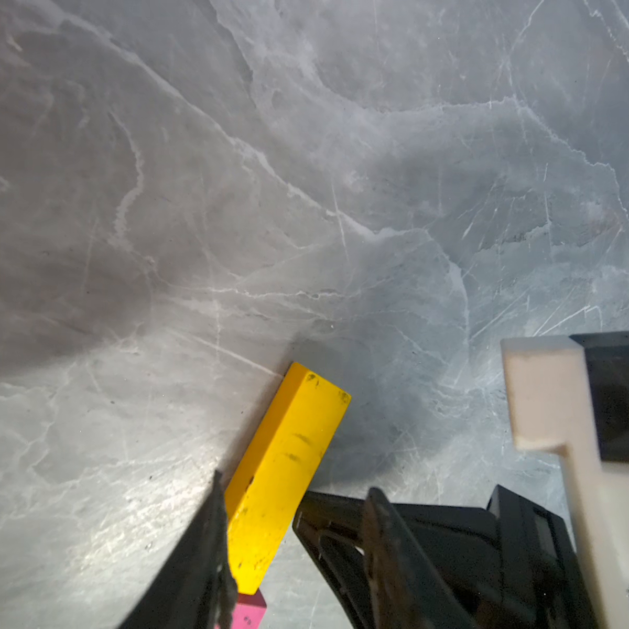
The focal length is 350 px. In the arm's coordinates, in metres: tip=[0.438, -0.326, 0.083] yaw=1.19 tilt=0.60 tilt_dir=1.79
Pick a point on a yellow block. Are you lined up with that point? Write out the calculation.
Yellow block: pixel (283, 457)
Going straight down, the gripper lands at: (225, 416)
Gap right in the picture ≈ 0.020 m
Gap up in the picture ≈ -0.017 m
Picture right, in the arm's axes = (cos(yaw), sin(yaw)) = (cos(1.19), sin(1.19)) = (0.372, 0.928)
Picture up, in the arm's axes = (-sin(yaw), cos(yaw)) = (-0.928, 0.372)
Move = gap right · picture right + gap up · picture up = 0.020 · (0.372, 0.928) + (-0.017) · (-0.928, 0.372) = (0.023, 0.012) m
New position = tip + move = (0.438, -0.326) + (0.023, 0.012) = (0.461, -0.314) m
Length of the move = √(0.023² + 0.012²) = 0.026 m
Lined up (within 0.02 m)? 0.026 ≥ 0.02, so no
